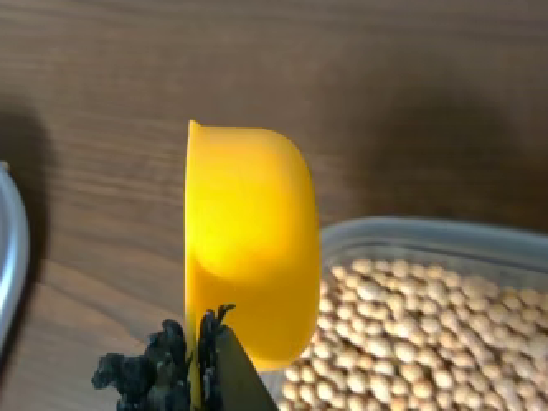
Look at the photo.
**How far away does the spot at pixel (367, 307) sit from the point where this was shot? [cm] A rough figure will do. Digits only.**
20

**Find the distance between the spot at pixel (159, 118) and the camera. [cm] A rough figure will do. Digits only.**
31

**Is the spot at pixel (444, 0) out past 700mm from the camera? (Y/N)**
N

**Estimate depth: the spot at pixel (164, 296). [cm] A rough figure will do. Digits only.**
28

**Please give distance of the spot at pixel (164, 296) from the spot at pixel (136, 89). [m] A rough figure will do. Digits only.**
0.13

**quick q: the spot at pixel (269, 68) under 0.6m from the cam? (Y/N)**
Y

